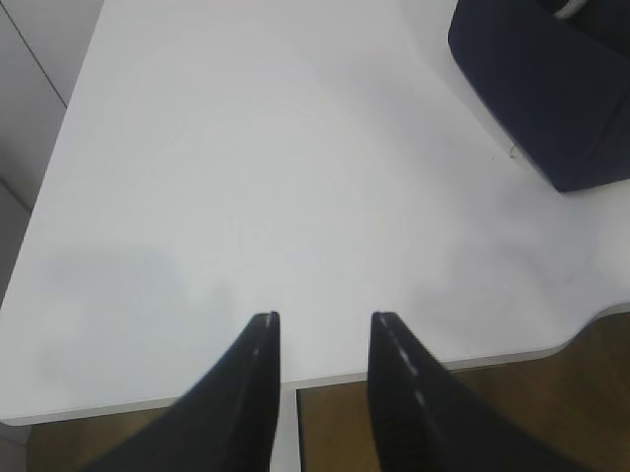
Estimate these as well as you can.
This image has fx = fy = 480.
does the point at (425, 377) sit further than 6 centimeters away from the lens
yes
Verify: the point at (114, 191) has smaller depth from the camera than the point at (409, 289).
no
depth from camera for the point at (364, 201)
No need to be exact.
approx. 42 centimeters
